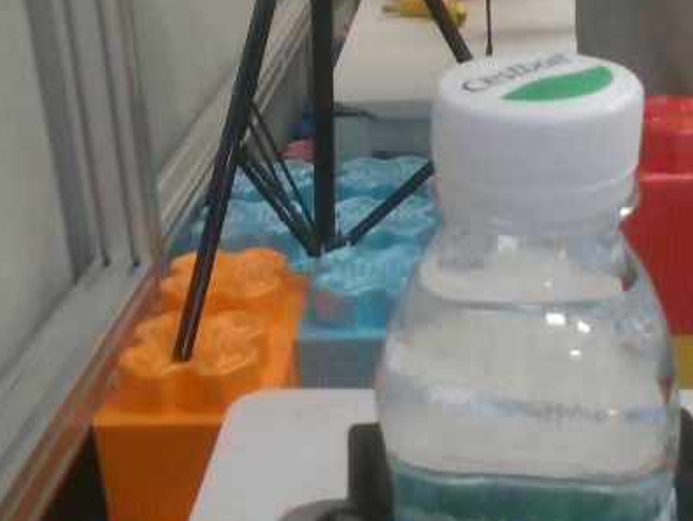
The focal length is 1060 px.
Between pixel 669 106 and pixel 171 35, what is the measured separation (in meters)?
0.699

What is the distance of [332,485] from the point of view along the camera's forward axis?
606 millimetres

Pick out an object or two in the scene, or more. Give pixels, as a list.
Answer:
- bottle (532, 395)

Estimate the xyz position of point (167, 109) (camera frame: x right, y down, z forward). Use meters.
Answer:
(-0.233, -0.196, 1.382)

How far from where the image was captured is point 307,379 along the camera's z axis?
98.8 cm

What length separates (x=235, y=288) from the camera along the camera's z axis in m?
0.994

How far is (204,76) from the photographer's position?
5.116 feet

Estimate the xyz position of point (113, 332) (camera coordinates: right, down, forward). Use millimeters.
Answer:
(-201, 62, 909)

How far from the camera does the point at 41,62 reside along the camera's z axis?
97.1 centimetres

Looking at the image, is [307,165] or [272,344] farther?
[307,165]

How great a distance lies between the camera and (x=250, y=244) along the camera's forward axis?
1109mm

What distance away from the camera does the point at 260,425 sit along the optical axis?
0.668 meters

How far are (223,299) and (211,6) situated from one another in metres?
0.766

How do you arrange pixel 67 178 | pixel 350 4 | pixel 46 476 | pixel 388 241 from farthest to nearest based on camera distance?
1. pixel 350 4
2. pixel 388 241
3. pixel 67 178
4. pixel 46 476

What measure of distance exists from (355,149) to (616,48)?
1.401 ft

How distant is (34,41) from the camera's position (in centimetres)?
96.3

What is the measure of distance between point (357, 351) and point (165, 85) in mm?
561

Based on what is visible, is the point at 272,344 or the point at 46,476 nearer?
the point at 46,476
